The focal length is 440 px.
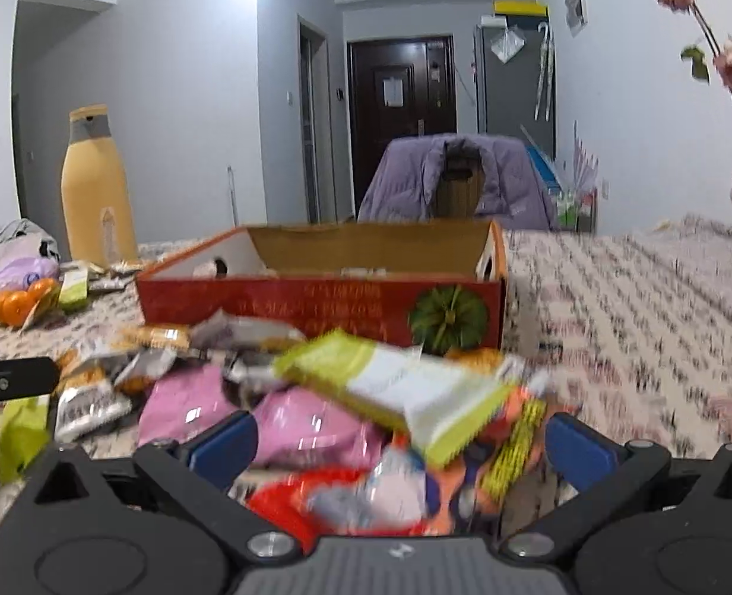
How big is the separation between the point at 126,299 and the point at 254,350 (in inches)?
14.04

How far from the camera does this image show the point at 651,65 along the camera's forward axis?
1094mm

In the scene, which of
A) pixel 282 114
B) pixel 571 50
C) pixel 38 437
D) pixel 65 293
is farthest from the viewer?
pixel 282 114

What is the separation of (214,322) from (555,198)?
201.3cm

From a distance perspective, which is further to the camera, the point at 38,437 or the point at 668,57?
the point at 668,57

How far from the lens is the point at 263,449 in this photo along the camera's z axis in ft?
0.742

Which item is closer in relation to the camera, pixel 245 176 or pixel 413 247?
pixel 413 247

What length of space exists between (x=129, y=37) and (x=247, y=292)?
3.595m

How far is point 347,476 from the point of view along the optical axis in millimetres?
184

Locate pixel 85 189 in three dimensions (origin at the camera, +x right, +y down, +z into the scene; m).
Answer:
(-0.509, -0.196, 0.666)

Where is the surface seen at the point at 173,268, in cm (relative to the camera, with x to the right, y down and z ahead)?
(-20.2, -3.1, 43.1)

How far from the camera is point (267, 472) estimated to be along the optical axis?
22.9cm

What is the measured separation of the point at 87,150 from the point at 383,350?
0.722 m

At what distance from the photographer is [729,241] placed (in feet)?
1.822

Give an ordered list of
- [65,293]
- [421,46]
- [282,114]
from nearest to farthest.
[65,293], [282,114], [421,46]

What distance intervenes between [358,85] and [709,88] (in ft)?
14.237

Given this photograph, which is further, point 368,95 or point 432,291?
point 368,95

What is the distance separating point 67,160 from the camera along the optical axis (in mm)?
657

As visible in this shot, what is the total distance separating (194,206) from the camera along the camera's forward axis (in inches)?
119.68

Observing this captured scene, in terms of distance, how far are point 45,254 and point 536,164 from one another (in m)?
3.056

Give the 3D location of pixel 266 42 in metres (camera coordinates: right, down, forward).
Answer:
(-0.740, -1.806, 2.714)

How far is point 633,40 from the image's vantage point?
120.2 centimetres

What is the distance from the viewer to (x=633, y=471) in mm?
69
